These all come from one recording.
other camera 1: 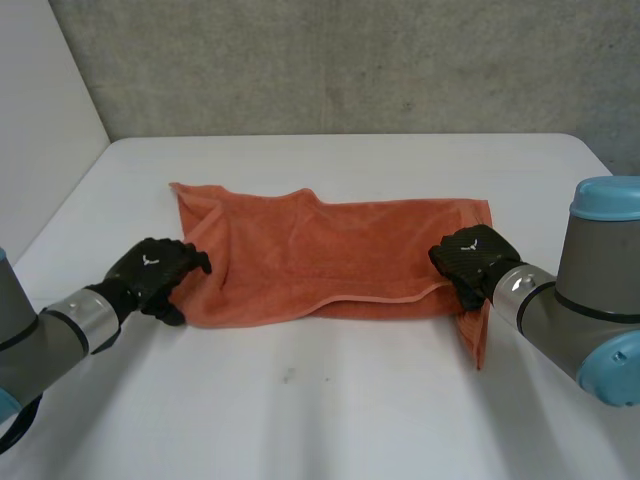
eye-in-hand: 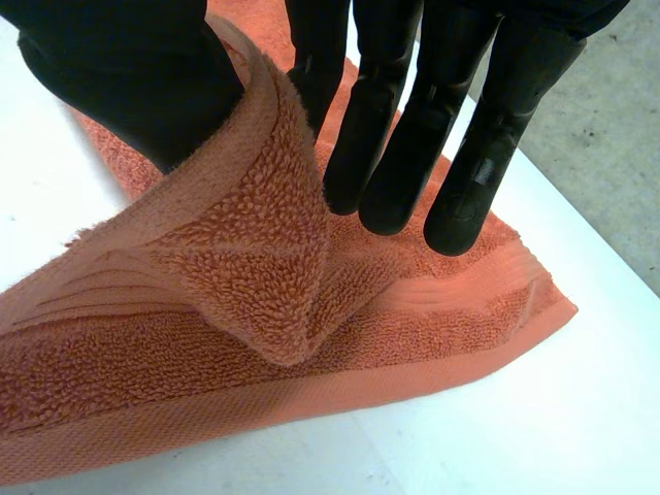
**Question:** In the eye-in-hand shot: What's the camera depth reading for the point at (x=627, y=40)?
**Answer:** 0.500 metres

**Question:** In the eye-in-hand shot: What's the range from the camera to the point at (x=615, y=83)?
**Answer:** 0.517 metres

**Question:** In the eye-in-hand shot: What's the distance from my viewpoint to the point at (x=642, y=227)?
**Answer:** 0.533 metres

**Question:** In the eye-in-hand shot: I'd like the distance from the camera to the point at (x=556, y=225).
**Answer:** 0.502 metres

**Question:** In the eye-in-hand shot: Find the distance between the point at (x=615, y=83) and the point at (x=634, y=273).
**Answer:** 0.255 metres

